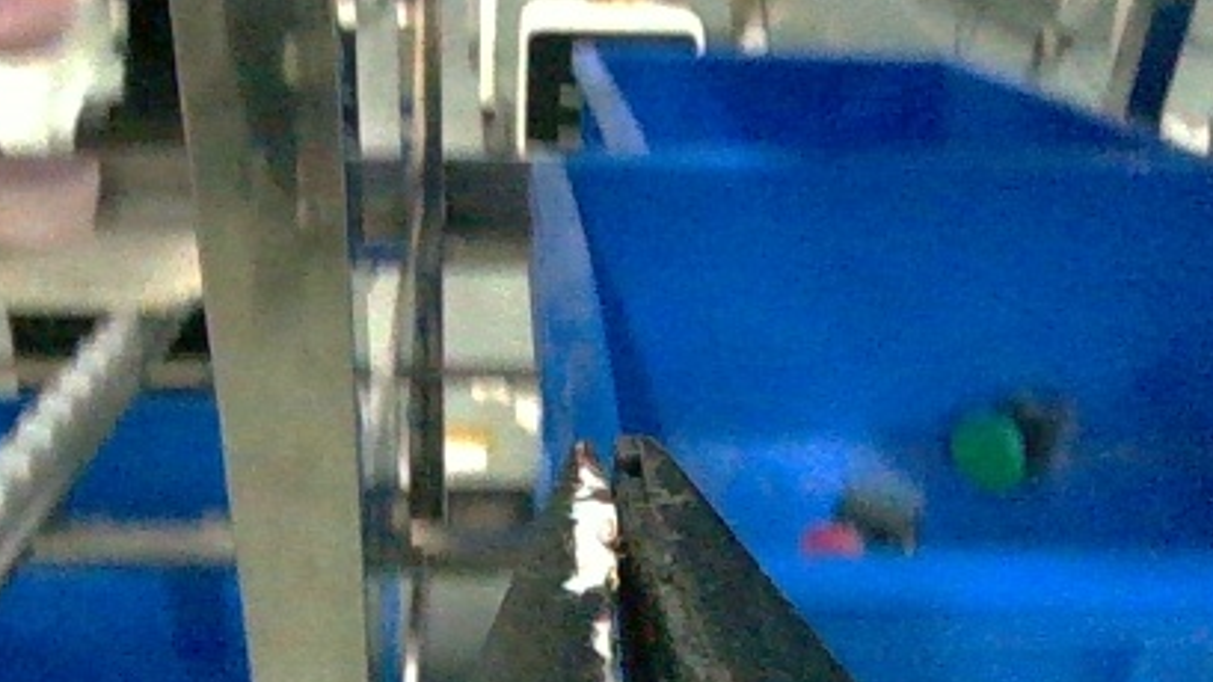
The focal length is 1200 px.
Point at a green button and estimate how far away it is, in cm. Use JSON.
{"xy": [986, 446], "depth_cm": 60.9}
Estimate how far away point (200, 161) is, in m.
0.285
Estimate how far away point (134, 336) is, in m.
0.844
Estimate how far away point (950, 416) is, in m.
0.664
